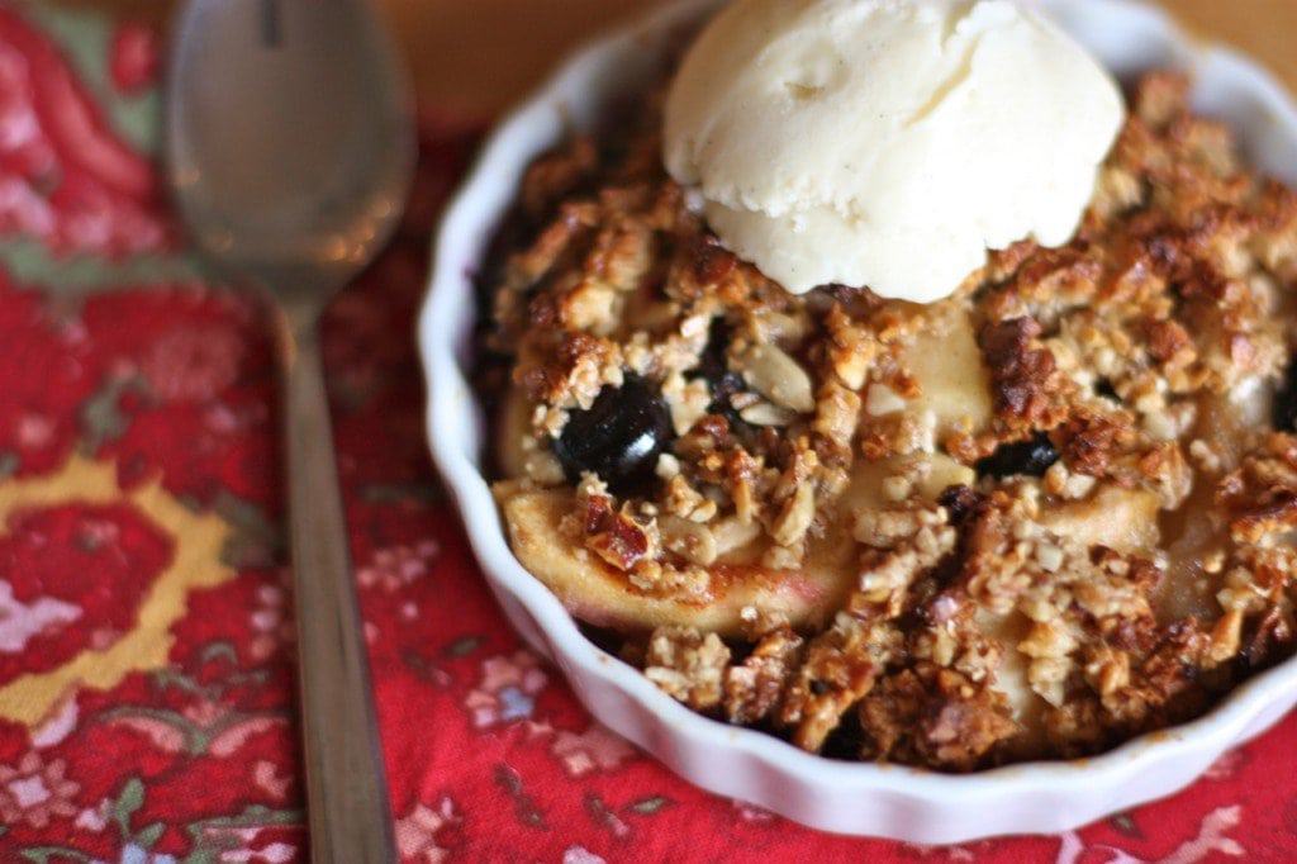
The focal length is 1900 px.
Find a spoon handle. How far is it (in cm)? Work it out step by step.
Pixel: (328, 630)
Edges: (293, 311), (356, 863)
Size in pixels = sqrt((356 - 293)^2 + (863 - 311)^2) = 556 px
Actual size ≈ 7.1 cm
Distance = focal length * actual size / size in pixels = 1900 * 7.1 / 556 = 24.3 cm
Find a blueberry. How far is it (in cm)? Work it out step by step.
Pixel: (617, 437)
Edges: (569, 478), (663, 399)
Size in pixels = sqrt((663 - 569)^2 + (478 - 399)^2) = 123 px
Actual size ≈ 1.5 cm
Distance = focal length * actual size / size in pixels = 1900 * 1.5 / 123 = 23.2 cm
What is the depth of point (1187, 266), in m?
0.25
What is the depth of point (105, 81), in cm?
31.3
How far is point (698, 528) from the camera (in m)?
0.23
